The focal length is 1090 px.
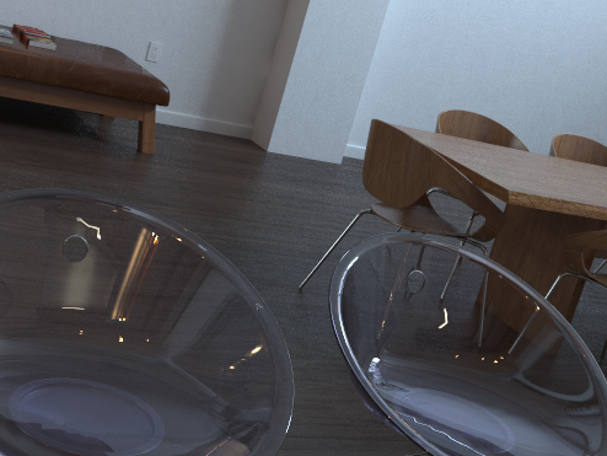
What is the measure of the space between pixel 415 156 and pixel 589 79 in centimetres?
503

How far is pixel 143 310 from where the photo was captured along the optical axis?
1.62 m

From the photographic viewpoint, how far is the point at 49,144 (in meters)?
5.95

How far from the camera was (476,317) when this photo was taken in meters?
1.96

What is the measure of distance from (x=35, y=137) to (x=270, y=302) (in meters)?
2.18

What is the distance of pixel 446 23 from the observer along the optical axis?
807cm

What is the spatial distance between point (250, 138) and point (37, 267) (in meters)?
6.15

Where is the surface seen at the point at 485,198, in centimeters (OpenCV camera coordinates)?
(73, -12, 438)

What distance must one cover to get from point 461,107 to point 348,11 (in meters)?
1.51

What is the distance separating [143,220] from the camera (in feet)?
5.29

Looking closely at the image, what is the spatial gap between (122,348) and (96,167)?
4.26m

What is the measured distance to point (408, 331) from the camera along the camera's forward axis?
1.93m

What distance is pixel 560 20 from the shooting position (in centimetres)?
853

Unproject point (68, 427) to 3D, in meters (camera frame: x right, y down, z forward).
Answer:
(-0.30, 0.25, 1.41)

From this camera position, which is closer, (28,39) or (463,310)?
(463,310)

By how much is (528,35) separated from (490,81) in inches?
18.7

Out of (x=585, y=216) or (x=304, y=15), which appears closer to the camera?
(x=585, y=216)

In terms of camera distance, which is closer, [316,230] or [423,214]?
[423,214]

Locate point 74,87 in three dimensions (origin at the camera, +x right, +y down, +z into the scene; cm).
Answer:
(-128, -78, 603)

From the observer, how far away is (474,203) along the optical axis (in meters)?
4.38

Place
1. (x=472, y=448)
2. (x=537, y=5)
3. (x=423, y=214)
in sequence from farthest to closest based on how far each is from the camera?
1. (x=537, y=5)
2. (x=423, y=214)
3. (x=472, y=448)

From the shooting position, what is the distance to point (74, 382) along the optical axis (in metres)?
1.52

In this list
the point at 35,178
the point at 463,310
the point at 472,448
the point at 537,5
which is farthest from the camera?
the point at 537,5
